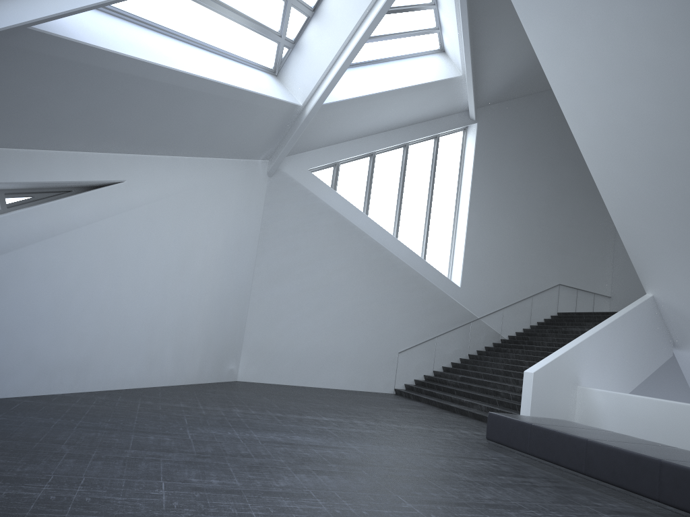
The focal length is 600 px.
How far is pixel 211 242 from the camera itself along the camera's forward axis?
44.7 ft

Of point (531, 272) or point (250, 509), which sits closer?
point (250, 509)

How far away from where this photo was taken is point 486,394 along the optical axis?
51.2 feet

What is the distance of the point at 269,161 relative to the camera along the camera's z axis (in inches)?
642

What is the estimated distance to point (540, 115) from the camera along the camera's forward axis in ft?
75.3

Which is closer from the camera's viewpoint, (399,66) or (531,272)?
(399,66)

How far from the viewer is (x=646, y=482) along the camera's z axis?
6.50 metres

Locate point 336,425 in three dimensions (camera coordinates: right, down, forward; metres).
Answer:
(-0.14, 2.75, 9.80)

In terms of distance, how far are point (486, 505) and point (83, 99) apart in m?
7.47

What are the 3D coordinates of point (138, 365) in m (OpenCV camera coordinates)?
(-3.89, 2.02, 11.25)

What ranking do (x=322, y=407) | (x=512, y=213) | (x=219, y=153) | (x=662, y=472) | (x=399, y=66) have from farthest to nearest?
(x=512, y=213) > (x=399, y=66) > (x=219, y=153) > (x=322, y=407) > (x=662, y=472)

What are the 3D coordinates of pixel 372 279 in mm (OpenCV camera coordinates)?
(832, 647, 18220)

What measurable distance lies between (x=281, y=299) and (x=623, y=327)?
8868 millimetres

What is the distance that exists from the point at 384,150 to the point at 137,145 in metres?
10.1

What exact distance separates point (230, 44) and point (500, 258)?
42.0 ft

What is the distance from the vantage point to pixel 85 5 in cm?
660

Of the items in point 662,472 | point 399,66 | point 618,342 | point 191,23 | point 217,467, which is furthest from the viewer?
point 399,66

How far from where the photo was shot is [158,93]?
980 cm

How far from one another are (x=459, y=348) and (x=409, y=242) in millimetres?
3957

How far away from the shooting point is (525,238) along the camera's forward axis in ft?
72.7

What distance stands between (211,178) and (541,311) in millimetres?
14339

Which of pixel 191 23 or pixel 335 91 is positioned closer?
pixel 191 23

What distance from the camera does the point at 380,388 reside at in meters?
18.2
